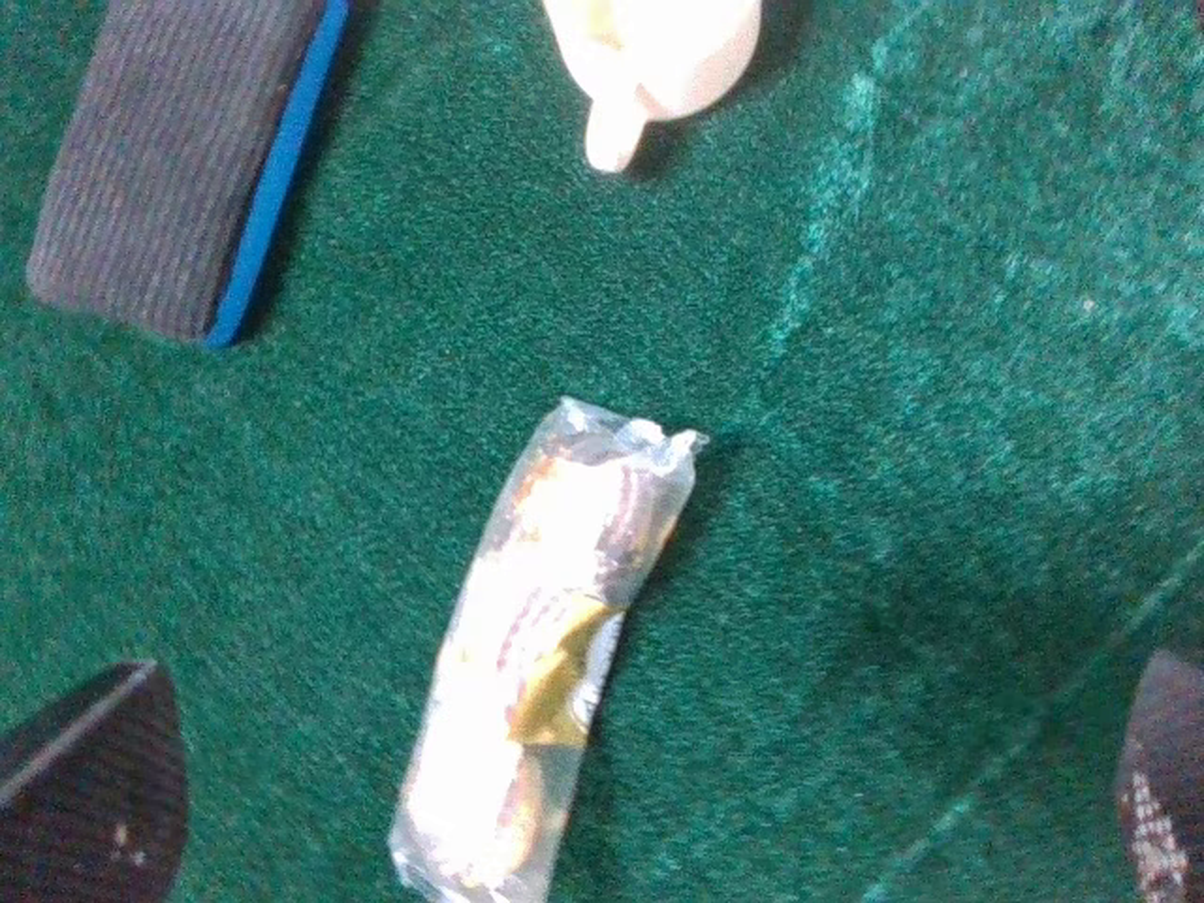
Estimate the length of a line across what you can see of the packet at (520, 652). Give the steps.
Actual size ≈ 4.3 cm
Edges: (447, 626), (605, 682)
Size in pixels = √((605 - 447)² + (682 - 626)²) = 168 px
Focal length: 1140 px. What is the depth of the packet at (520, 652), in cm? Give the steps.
Depth = focal length × actual size / size in pixels = 1140 × 4.3 / 168 = 29.2 cm
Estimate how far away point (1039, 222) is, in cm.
30.1
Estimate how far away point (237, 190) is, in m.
0.30
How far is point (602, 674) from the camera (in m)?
0.30
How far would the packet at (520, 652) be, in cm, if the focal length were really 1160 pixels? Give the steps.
Depth = focal length × actual size / size in pixels = 1160 × 4.3 / 168 = 29.7 cm
